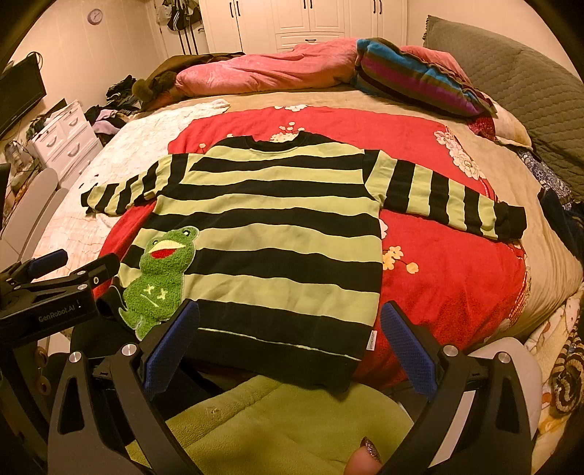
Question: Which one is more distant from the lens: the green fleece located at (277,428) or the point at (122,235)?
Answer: the point at (122,235)

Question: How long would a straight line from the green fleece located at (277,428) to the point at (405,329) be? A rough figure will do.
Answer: 223 mm

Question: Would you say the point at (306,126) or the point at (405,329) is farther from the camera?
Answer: the point at (306,126)

